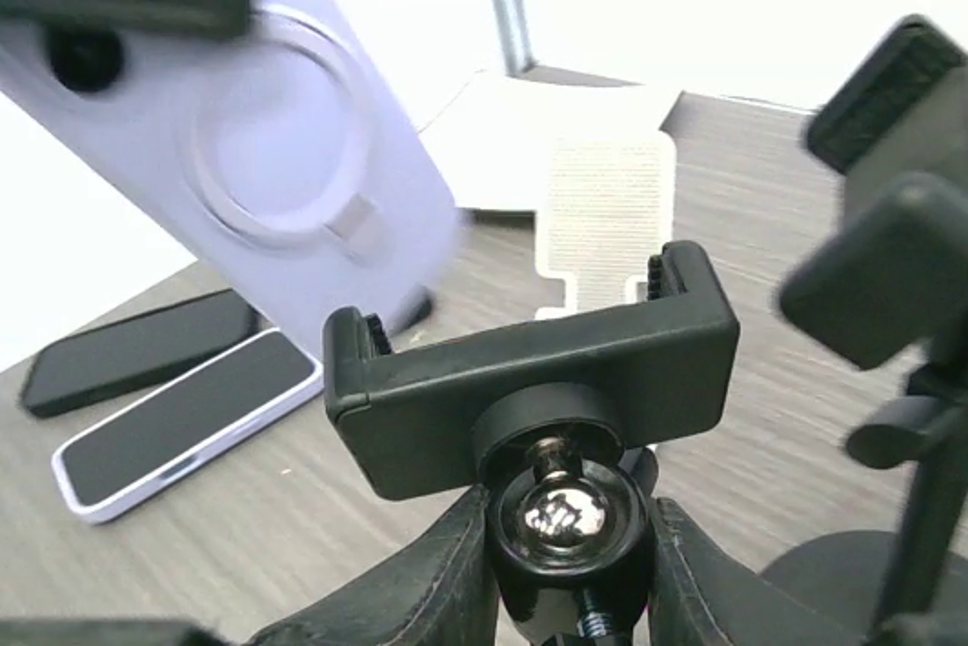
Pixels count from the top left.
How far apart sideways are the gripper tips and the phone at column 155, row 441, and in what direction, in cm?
left 24.2cm
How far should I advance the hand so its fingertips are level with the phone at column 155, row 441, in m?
about 0.169m
